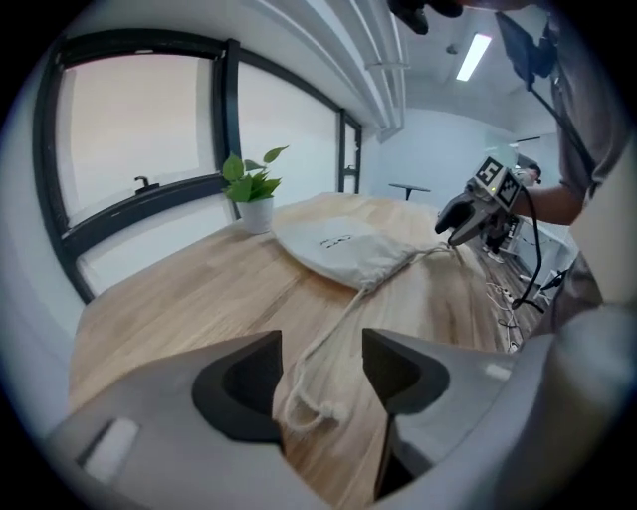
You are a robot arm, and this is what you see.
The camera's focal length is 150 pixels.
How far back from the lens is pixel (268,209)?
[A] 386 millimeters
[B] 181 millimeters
A

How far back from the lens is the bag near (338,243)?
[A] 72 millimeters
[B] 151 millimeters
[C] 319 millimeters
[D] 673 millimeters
C

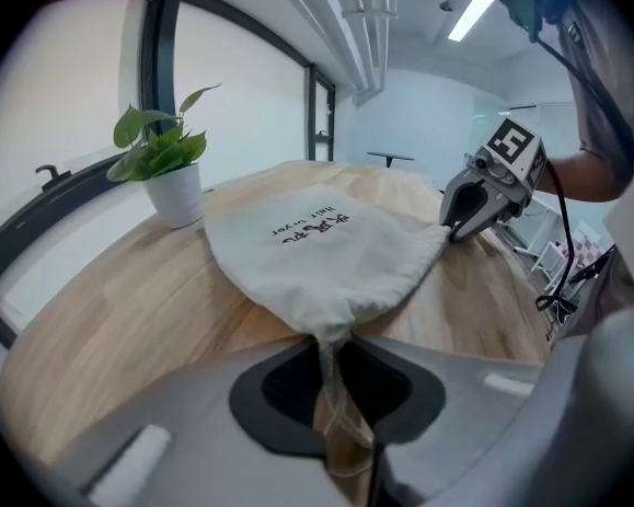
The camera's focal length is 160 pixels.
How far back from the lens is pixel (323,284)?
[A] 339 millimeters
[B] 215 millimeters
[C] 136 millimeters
C

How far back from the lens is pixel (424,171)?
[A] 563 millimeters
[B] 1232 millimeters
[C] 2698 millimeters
C

